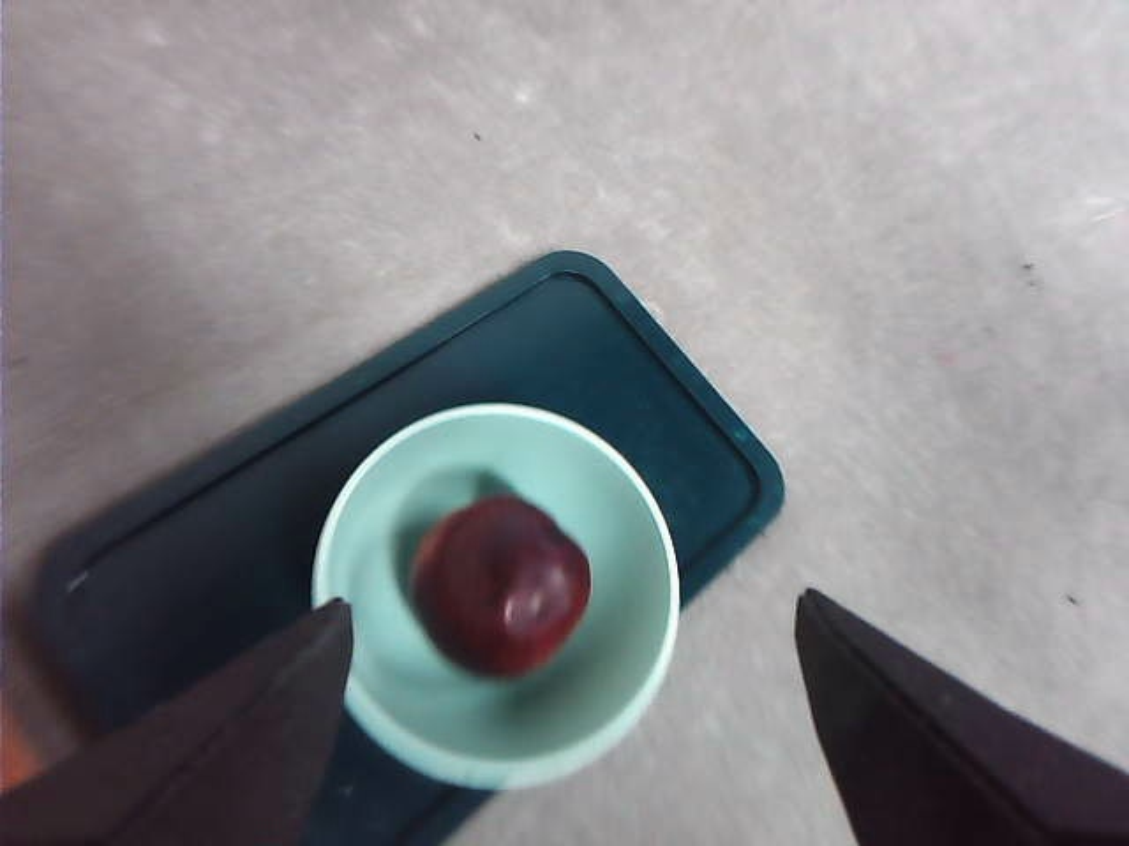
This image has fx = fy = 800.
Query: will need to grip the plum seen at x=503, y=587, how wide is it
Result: 2.4 in
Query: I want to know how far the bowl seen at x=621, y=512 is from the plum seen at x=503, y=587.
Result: 2.4 in
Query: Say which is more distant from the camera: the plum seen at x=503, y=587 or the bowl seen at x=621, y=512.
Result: the bowl
